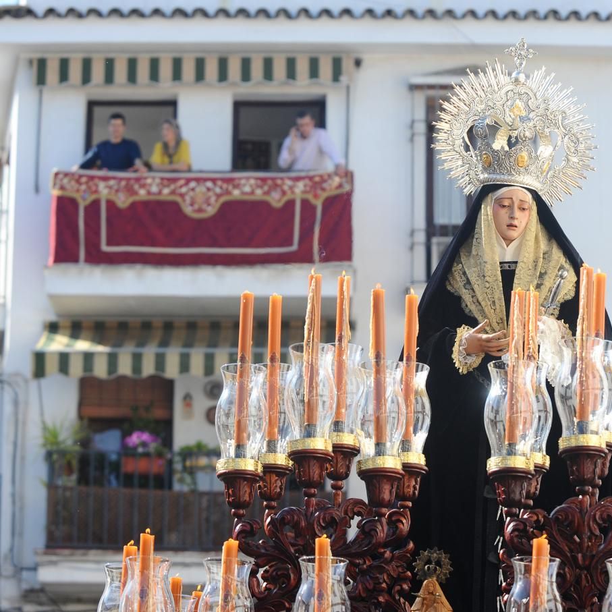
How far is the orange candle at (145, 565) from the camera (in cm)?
786.9
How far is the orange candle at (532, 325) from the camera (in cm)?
828.3
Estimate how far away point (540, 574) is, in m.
7.38
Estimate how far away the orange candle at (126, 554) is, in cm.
806.3
